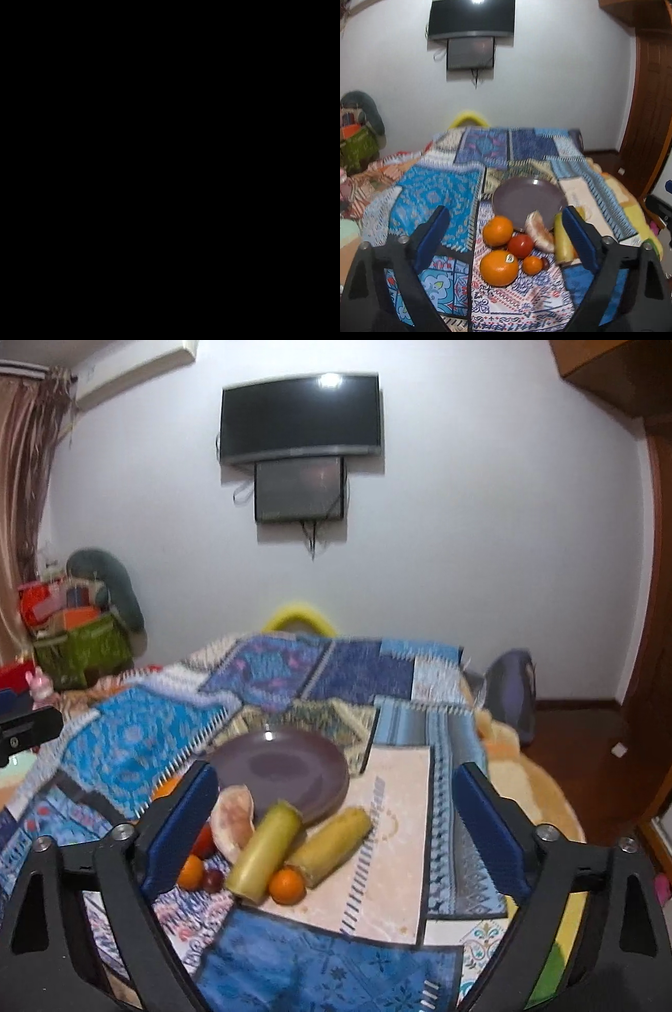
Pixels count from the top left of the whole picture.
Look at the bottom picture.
| front-most of the green basket located at [84, 645], the small orange located at [286, 887] | The small orange. |
| more distant: point [588, 778] or point [239, 914] | Point [588, 778]. |
| the small orange located at [286, 887]–the wedge located at [234, 821] distance | 0.094 m. |
| the wedge located at [234, 821] observed depth | 0.296 m. |
| nearer item, the plate located at [286, 769] vs point [476, 626] | The plate located at [286, 769]. |
| distance from camera to point [509, 854] | 0.067 m. |
| lens-to-point [297, 548] distance | 1.373 m. |
| point [280, 627] depth value | 1.498 m. |
